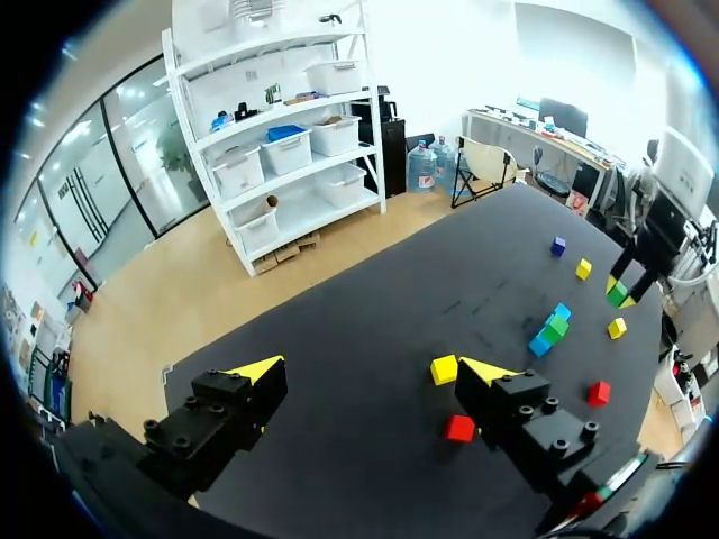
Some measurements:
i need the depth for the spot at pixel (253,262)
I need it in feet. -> 4.9 ft
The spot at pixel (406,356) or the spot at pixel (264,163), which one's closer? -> the spot at pixel (406,356)
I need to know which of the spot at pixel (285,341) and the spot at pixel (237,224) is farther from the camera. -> the spot at pixel (237,224)
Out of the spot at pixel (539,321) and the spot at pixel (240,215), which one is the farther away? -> the spot at pixel (240,215)
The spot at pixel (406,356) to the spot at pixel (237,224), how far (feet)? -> 4.6 ft
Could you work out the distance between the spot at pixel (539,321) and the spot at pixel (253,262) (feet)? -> 5.3 ft
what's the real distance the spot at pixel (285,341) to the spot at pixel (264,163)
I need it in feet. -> 4.1 ft
